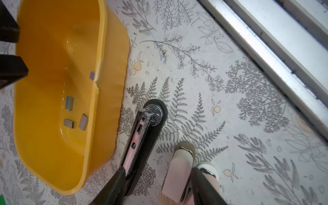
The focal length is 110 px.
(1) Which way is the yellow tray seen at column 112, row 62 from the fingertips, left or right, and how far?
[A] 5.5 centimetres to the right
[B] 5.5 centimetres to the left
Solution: B
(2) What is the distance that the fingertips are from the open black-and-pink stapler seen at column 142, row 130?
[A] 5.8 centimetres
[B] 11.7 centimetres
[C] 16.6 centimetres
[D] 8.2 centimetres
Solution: A
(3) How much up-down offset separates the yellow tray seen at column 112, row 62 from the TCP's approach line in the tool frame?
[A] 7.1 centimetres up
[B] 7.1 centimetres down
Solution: A
